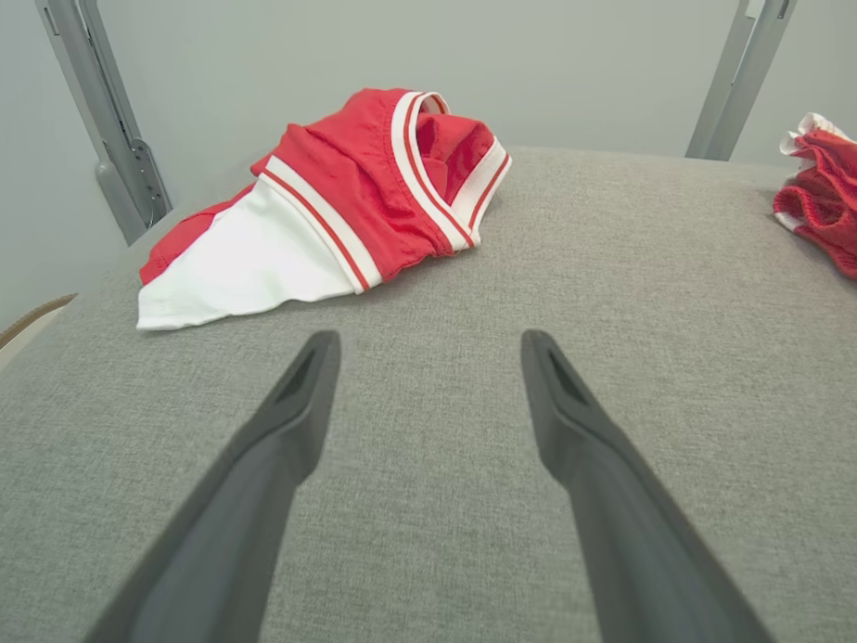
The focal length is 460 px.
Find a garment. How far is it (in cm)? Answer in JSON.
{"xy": [364, 200], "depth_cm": 26.7}
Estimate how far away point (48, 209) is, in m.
0.62
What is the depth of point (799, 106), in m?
0.67
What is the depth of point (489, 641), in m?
0.16
